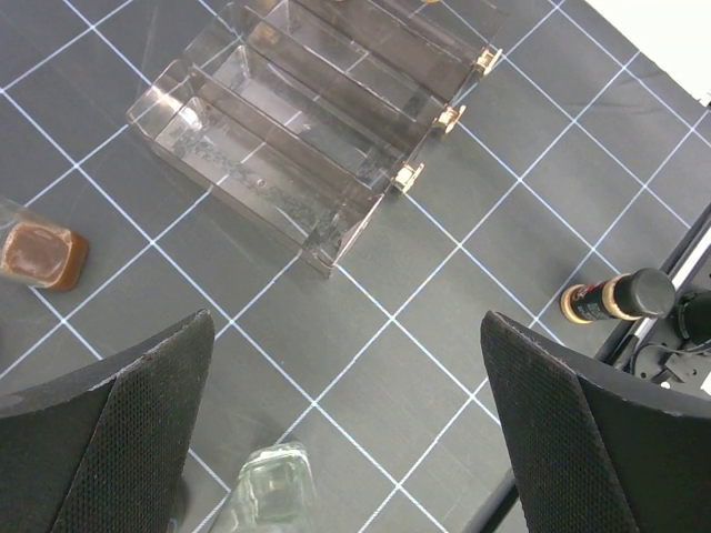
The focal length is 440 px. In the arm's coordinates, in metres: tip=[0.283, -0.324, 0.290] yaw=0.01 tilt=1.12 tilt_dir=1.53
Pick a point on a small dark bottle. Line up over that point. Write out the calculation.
Small dark bottle: pixel (630, 297)
Where the gripper would land: (320, 356)
Offset right in the image ≈ 0.247 m
Offset up in the image ≈ 0.044 m
Image right, in the arm's axes = (cos(yaw), sin(yaw)) = (cos(0.01), sin(0.01)) = (1.000, 0.010)
Image up, in the arm's axes = (-sin(yaw), cos(yaw)) = (-0.010, 1.000)
Move = offset right × image right + offset up × image up = 0.247 × (1.000, 0.010) + 0.044 × (-0.010, 1.000) = (0.247, 0.046) m
Goal = tip + move = (0.283, -0.324) + (0.247, 0.046) = (0.530, -0.278) m
Length of the move = √(0.247² + 0.046²) = 0.251 m
Lined up before the move (within 0.02 m)? 0.251 ≥ 0.02, so no
